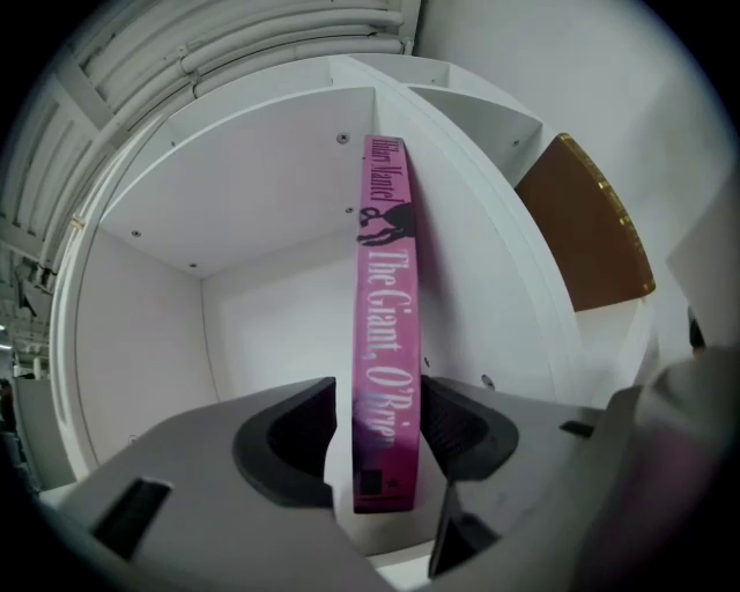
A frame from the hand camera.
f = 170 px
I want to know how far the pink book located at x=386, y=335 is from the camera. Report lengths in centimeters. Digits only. 7.7
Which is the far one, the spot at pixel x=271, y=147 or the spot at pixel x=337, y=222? spot at pixel x=337, y=222
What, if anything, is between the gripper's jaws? A pink book is between the gripper's jaws.
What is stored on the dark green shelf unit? The shelf unit is white, not green.
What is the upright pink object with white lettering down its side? A book, seen by its spine
